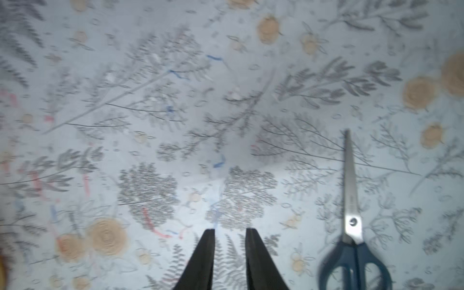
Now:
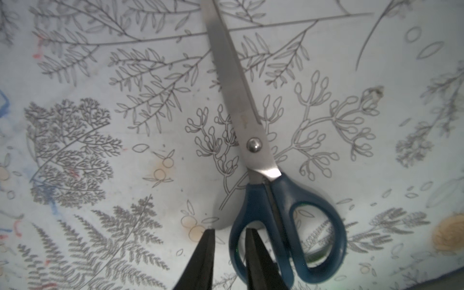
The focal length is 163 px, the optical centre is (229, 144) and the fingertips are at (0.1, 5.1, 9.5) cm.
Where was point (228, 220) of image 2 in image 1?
[320, 261]
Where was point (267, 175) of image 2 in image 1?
[355, 240]
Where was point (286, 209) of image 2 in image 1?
[362, 264]
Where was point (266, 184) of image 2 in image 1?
[352, 245]
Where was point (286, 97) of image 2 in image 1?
[372, 201]
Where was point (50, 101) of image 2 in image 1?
[247, 168]
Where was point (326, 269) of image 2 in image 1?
out of view
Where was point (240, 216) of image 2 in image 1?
[331, 261]
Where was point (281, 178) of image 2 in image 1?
[363, 244]
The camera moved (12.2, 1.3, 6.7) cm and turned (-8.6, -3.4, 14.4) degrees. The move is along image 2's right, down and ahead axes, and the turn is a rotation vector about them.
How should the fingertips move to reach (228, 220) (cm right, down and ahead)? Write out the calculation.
Same point in image 1: (320, 261)
Lens distortion: small
Without the rotation = (320, 261) rotated by (8.6, 3.4, -14.4) degrees = (348, 206)
Disparity in x = 348 − 228 = 120 px
Pixels from centre = 348 − 229 = 119 px
Depth = (focal length × move right − pixels from centre × move ahead) ÷ disparity = (163 × 12.2 − 119 × 6.7) ÷ 120 = (1988.6 − 797.3) ÷ 120 = 1191.3 ÷ 120 = 9.9 cm
Right of the camera ≈ -0.1 cm
Down from the camera ≈ 4.3 cm
Offset = (right, down, depth) − fingertips = (-0.1, 4.3, 9.9) − (0.1, 5.1, 9.5) = (-0.2, -0.8, 0.4) cm
If I closed now, would that point be between the fingertips? maybe
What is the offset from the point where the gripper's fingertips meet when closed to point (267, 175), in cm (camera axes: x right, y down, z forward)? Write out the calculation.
Same point in image 1: (355, 240)
Lens distortion: small
Without the rotation = (355, 240) rotated by (8.6, 3.4, -14.4) degrees = (380, 180)
Disparity in x = 380 − 267 = 113 px
Pixels from centre = 380 − 229 = 151 px
Depth = (focal length × move right − pixels from centre × move ahead) ÷ disparity = (163 × 12.2 − 151 × 6.7) ÷ 113 = (1988.6 − 1011.7) ÷ 113 = 976.9 ÷ 113 = 8.6 cm
Right of the camera = (x − centre x) × depth ÷ focal length = (267 − 229) × 8.6 ÷ 163 = 2.0 cm
Down from the camera = (y − centre y) × depth ÷ focal length = (175 − 144) × 8.6 ÷ 163 = 1.6 cm
Offset = (right, down, depth) − fingertips = (2.0, 1.6, 8.6) − (0.1, 5.1, 9.5) = (1.9, -3.5, -0.9) cm
If I closed now, would that point be between the fingertips? no
